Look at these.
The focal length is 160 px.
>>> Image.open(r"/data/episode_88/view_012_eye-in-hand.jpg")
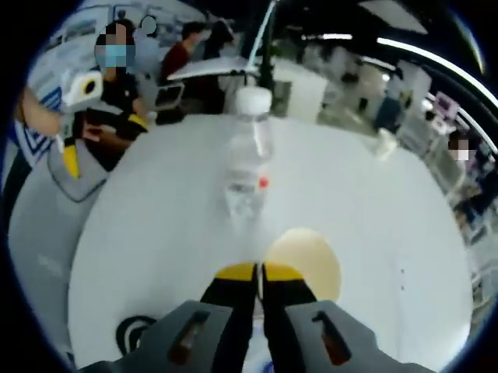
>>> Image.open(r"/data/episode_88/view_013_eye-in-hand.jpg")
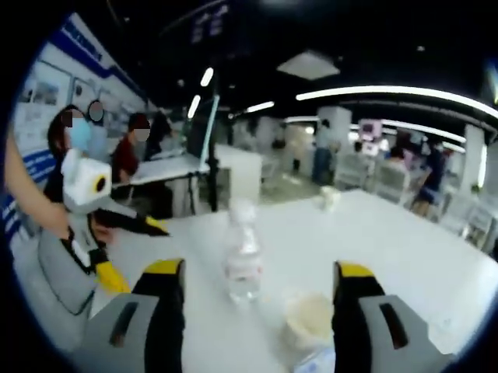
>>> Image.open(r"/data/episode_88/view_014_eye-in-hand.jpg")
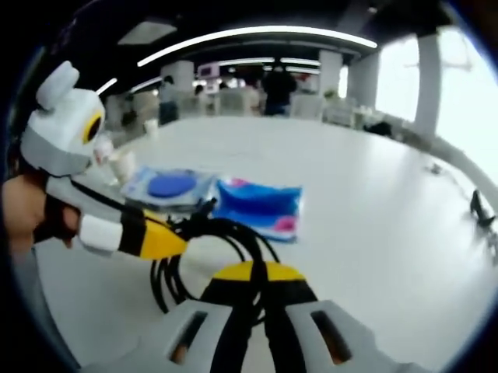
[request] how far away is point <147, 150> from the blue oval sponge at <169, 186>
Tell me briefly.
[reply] Going straight from the blue oval sponge at <169, 186> to point <147, 150> covers 358 mm.
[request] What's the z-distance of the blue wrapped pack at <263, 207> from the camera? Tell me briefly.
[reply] The blue wrapped pack at <263, 207> appears at a camera distance of 234 mm.
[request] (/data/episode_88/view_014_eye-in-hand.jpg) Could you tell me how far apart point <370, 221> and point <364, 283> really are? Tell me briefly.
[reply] A straight line from point <370, 221> to point <364, 283> would be 119 mm long.
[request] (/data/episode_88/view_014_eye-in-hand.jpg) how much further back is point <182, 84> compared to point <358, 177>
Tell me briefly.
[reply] The front-to-back separation from point <358, 177> back to point <182, 84> is 3939 mm.
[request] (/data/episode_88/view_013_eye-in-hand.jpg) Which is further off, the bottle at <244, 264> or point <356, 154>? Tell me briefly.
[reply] Comparing the bottle at <244, 264> with point <356, 154>, the object at greater depth is point <356, 154>.
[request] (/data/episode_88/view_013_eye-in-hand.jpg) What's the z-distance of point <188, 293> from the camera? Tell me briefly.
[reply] Measured from the camera, point <188, 293> is 236 mm away.
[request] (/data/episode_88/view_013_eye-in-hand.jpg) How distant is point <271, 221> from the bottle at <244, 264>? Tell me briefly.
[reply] Taking depth into account, the bottle at <244, 264> and point <271, 221> are 321 mm apart.
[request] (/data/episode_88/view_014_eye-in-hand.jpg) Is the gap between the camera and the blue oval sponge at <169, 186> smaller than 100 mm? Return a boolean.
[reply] False
